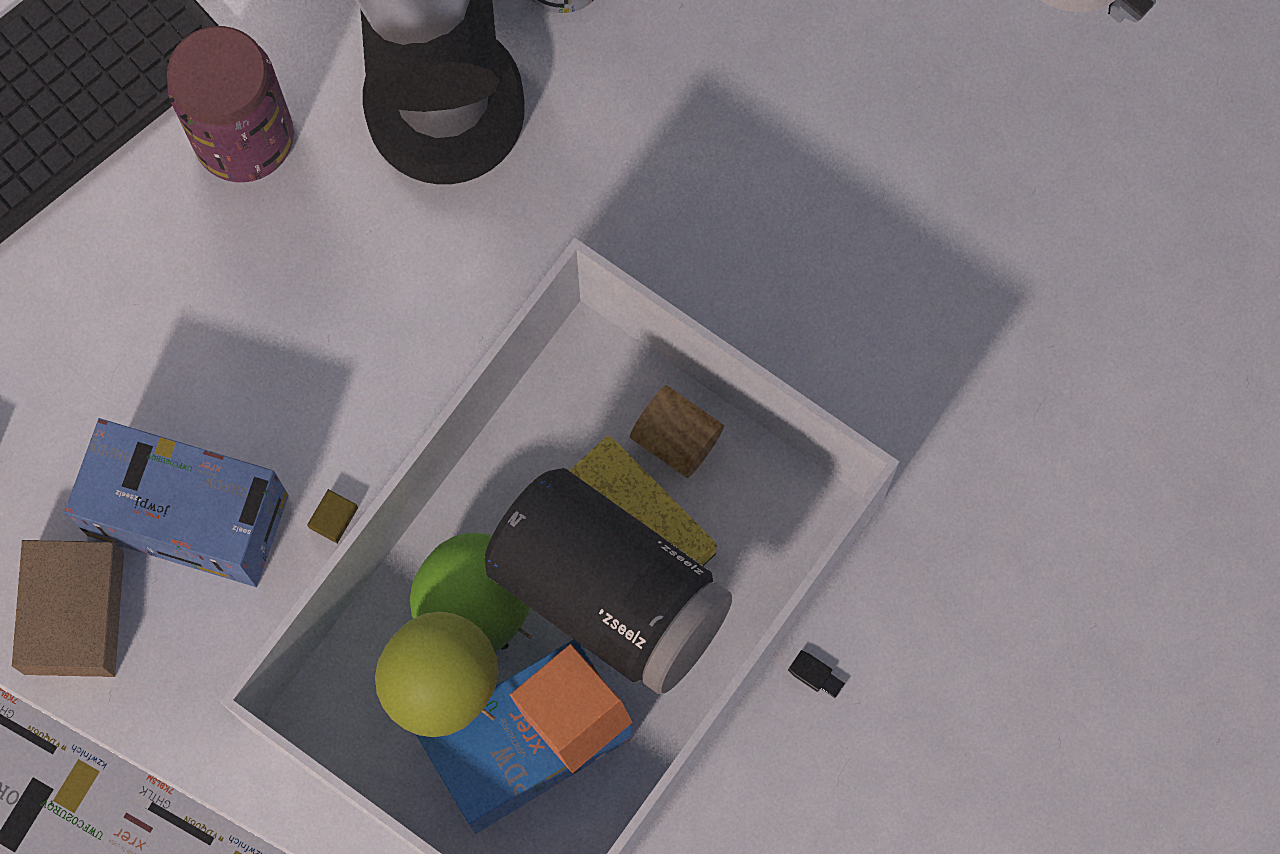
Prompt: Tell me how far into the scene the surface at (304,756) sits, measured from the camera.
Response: 1.66 m

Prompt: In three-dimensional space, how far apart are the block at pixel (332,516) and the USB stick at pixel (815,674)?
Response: 0.35 m

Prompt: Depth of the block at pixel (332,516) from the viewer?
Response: 1.81 m

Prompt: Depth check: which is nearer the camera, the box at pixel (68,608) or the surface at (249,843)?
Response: The box at pixel (68,608)

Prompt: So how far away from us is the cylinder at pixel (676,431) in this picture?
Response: 1.79 m

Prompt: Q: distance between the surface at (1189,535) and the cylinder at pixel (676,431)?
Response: 0.36 m

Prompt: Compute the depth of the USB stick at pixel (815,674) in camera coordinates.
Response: 1.79 m

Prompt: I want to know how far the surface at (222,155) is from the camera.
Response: 1.82 m

